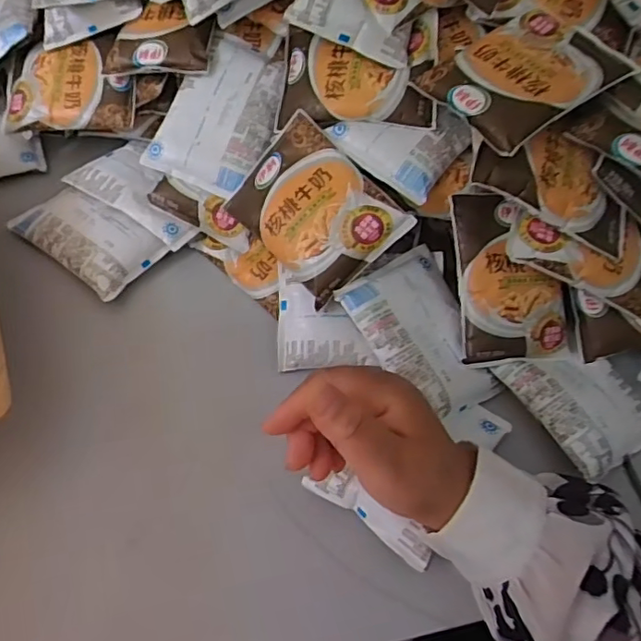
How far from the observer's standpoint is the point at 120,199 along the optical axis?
1.618 ft

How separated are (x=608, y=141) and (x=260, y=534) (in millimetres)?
375

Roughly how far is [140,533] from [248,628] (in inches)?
3.82

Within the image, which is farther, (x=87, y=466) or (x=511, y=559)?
(x=87, y=466)

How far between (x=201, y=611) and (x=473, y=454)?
0.21 m

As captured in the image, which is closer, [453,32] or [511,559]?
[511,559]

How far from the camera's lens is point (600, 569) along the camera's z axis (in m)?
0.33

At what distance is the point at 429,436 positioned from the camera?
12.57 inches

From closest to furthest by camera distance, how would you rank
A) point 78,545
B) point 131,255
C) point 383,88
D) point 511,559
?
point 511,559 → point 78,545 → point 383,88 → point 131,255

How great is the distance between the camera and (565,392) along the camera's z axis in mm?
422

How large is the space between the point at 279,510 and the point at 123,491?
0.11 meters

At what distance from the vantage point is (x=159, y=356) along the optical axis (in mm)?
447

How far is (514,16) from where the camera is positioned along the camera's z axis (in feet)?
1.46

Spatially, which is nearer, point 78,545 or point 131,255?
point 78,545

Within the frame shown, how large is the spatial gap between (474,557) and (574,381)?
16.8cm

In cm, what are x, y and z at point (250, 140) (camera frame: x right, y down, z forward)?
(-5.7, -14.8, 47.5)

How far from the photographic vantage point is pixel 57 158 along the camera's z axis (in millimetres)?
567

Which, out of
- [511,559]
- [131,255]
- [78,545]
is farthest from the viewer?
[131,255]

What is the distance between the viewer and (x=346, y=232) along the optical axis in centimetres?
42.5

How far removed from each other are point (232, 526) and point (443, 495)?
0.532ft

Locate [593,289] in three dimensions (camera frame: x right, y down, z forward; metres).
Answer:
(0.203, -0.023, 0.428)

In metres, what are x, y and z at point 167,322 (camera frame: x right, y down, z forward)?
(-0.122, 0.002, 0.461)

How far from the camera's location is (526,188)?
40.1 centimetres
